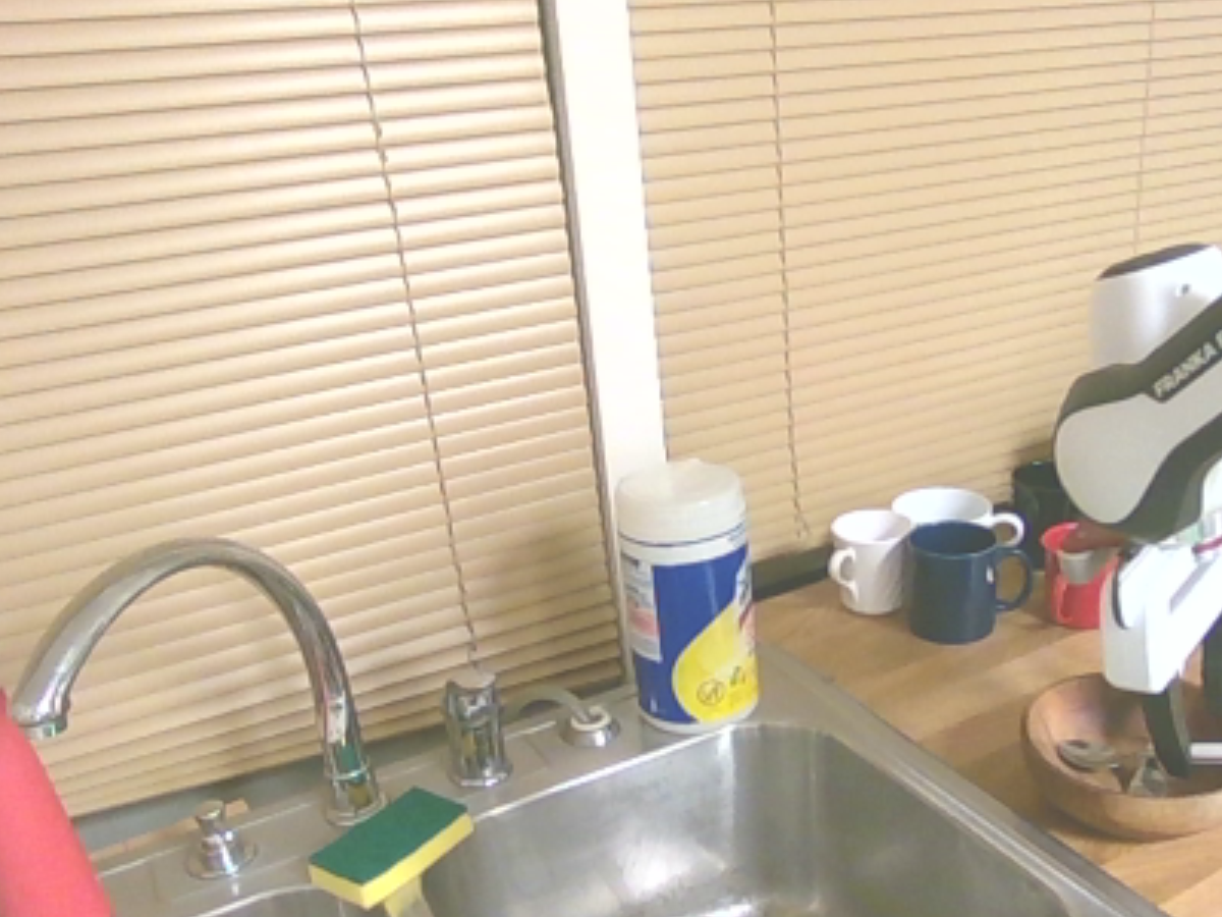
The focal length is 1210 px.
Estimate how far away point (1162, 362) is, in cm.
58.6
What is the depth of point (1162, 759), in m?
0.829
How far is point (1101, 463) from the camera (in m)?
0.633
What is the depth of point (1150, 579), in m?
0.735
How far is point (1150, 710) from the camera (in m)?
0.808
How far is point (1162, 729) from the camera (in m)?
0.811
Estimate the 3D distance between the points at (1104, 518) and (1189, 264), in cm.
16.8
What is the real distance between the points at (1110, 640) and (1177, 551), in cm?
7.1
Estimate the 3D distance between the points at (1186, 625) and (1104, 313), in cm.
20.8
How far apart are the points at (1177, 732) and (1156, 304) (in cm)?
28.7
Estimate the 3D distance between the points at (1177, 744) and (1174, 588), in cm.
11.8
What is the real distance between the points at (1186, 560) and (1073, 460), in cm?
16.7
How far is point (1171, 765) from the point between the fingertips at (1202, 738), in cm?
5.0
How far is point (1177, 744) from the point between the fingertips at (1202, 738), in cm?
6.1
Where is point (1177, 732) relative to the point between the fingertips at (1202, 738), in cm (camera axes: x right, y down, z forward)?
-3.9, -1.2, -5.6
